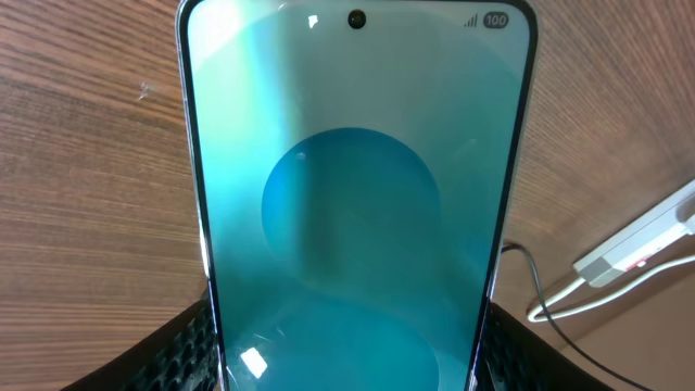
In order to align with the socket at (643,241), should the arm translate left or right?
right
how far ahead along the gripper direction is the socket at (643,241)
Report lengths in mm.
215
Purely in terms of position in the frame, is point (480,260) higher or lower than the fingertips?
higher
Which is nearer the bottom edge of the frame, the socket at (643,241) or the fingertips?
the fingertips
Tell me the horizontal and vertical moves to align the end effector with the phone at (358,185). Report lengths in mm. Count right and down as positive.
[3, -41]
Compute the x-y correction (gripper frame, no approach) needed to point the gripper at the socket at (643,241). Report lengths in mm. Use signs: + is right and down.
[287, 116]
